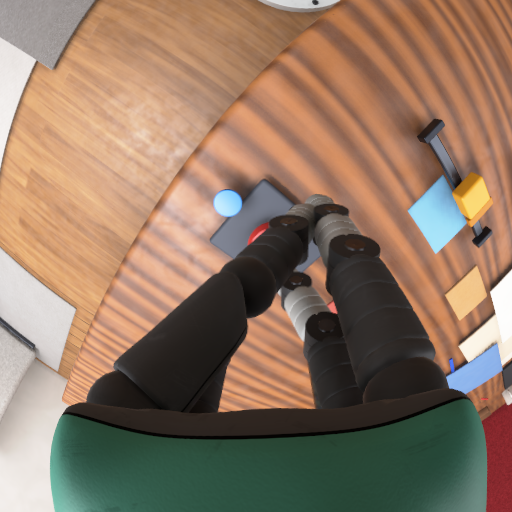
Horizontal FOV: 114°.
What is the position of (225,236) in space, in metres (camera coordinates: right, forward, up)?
(-0.039, 0.323, 0.025)

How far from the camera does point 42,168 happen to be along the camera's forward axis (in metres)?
0.941

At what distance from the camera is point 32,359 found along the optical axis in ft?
5.302

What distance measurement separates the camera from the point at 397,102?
0.243 meters

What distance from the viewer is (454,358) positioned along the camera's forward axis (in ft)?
1.769

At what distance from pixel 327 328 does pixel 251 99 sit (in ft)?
0.841

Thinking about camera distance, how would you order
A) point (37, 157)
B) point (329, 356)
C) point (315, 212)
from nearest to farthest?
1. point (329, 356)
2. point (315, 212)
3. point (37, 157)

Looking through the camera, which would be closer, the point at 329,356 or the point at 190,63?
the point at 329,356

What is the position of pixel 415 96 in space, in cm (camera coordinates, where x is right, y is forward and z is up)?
(20.0, 23.6, 20.0)

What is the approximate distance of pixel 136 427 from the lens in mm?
30

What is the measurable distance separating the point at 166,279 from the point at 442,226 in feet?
1.441

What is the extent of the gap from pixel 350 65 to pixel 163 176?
943mm

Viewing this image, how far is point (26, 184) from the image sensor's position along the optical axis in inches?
38.33

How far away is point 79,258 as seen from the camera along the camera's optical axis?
4.013ft

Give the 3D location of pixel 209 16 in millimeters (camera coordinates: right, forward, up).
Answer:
(-177, 666, 911)

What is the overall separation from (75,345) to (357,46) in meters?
2.363

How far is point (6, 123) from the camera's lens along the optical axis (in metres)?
0.762

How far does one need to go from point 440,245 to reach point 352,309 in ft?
1.306

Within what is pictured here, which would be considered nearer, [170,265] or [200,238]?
[200,238]

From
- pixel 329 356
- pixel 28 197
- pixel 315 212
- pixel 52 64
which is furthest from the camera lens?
pixel 28 197

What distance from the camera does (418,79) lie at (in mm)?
223

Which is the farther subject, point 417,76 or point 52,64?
point 52,64

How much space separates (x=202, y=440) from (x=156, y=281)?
381 mm
